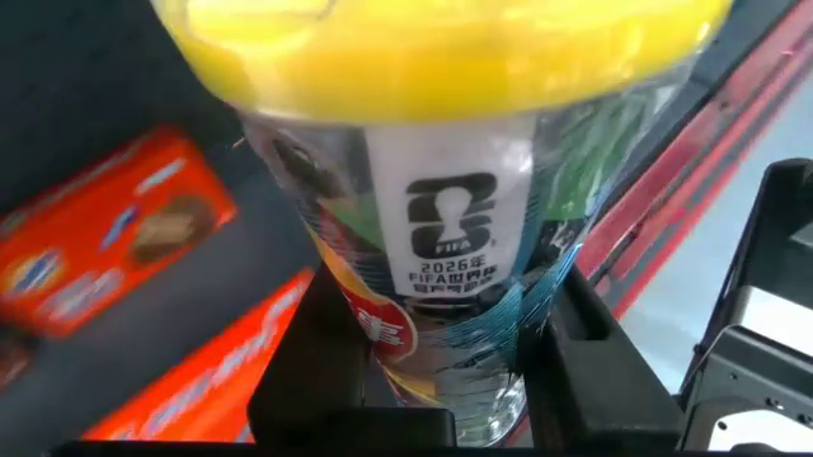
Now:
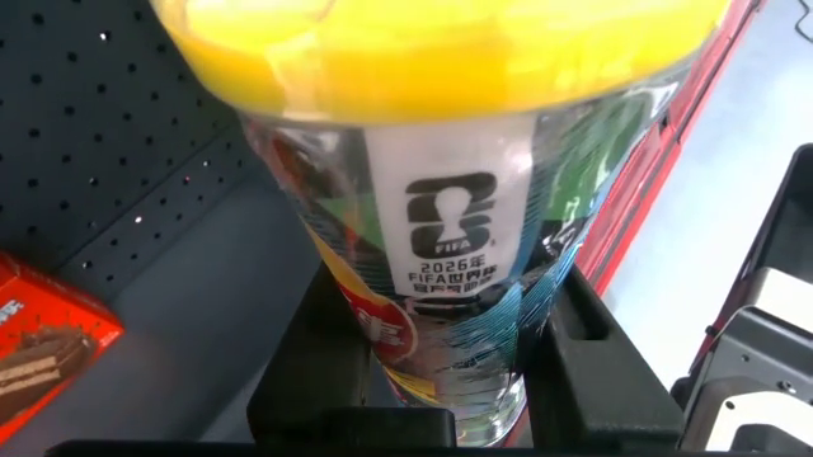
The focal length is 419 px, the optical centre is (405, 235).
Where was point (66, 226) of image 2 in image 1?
[216, 112]
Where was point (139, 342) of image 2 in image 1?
[252, 214]
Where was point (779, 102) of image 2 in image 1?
out of view
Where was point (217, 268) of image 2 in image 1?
hidden
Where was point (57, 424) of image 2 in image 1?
[189, 262]
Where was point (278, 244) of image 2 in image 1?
hidden
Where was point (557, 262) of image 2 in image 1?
on the gripper
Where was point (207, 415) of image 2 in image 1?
[305, 269]
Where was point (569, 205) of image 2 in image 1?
on the gripper
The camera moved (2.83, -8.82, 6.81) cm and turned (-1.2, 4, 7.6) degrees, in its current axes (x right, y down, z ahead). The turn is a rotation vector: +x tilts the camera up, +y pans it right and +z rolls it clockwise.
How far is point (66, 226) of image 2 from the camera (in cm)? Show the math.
Same point in image 1: (216, 112)
Lens distortion: small
With the camera's turn undone = (216, 112) rotated by (1.2, -4, -7.6) degrees = (162, 127)
Parallax in y = 127 − 226 = -99 px
Pixels from centre = 127 − 235 = -108 px
Depth = (focal length × move down − pixels from centre × move ahead) ÷ parallax = (419 × (-8.82) − (-108) × 6.81) ÷ (-99) = (-3695.58 − (-735.48)) ÷ (-99) = -2960.1 ÷ (-99) = 29.9 cm
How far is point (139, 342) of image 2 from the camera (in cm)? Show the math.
Same point in image 1: (252, 214)
Lens distortion: small
With the camera's turn undone = (252, 214) rotated by (1.2, -4, -7.6) degrees = (216, 227)
Parallax in y = 227 − 342 = -115 px
Pixels from centre = 227 − 235 = -8 px
Depth = (focal length × move down − pixels from centre × move ahead) ÷ parallax = (419 × (-8.82) − (-8) × 6.81) ÷ (-115) = (-3695.58 − (-54.48)) ÷ (-115) = -3641.1 ÷ (-115) = 31.7 cm
